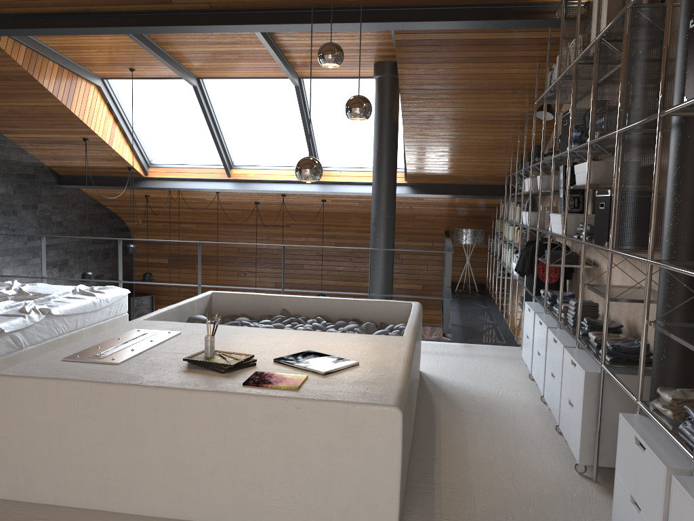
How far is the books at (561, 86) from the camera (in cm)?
522.7
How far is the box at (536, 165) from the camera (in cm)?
637.4
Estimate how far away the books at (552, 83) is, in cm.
521.4
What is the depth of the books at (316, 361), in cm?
301.0
